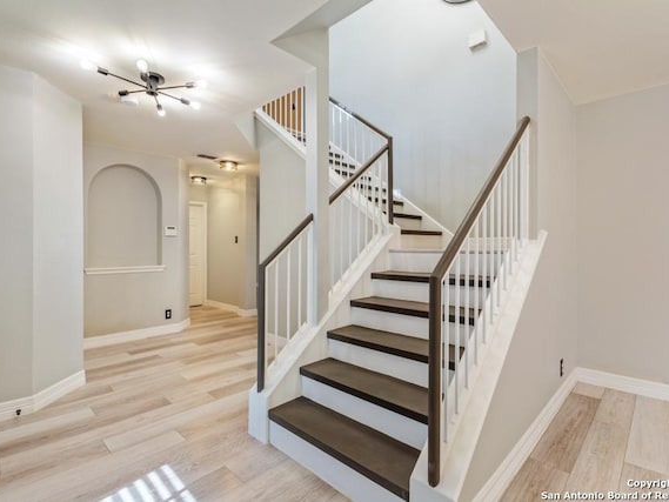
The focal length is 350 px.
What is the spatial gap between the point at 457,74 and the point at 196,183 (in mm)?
4730

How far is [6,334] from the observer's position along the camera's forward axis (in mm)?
2525

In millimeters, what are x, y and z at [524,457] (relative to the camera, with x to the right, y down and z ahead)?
(1063, 1155, 1972)

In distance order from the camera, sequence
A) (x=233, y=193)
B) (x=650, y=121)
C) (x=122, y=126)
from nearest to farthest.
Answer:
1. (x=650, y=121)
2. (x=122, y=126)
3. (x=233, y=193)

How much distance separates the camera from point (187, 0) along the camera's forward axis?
1845mm

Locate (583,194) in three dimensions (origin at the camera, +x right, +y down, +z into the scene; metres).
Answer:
(2.21, -0.50, 3.13)

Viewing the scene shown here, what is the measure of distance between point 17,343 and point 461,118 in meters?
4.44

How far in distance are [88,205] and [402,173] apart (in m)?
3.84

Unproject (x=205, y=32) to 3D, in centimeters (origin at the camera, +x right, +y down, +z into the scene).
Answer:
(-78, -132, 212)

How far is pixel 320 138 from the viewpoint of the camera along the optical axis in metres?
2.47

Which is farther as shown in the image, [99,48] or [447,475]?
[99,48]

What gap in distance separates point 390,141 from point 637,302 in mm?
2503

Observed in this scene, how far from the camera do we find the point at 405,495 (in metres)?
1.49

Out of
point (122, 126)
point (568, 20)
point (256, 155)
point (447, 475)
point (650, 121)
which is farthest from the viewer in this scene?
point (256, 155)

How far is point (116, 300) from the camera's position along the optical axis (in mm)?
4400

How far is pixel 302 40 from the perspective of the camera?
2358 mm

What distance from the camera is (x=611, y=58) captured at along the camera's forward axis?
2.39 metres

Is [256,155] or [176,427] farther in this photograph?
[256,155]

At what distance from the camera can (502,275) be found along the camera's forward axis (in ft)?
6.59

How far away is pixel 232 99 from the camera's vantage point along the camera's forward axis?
3105 millimetres

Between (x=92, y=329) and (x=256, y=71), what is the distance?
361cm

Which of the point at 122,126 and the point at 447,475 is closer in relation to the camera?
the point at 447,475

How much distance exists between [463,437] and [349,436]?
62 cm
